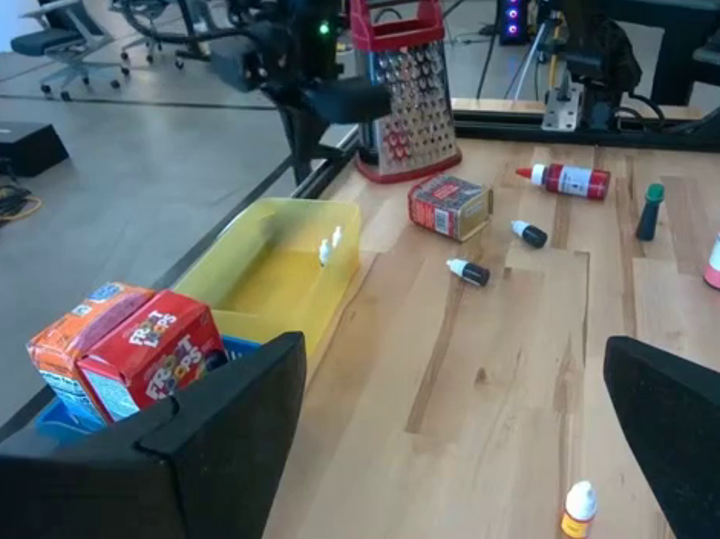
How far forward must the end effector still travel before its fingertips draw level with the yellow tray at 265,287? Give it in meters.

0.346 meters

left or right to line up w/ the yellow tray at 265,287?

left

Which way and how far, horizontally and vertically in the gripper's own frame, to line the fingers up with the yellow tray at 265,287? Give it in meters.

left 0.152 meters and down 0.124 meters

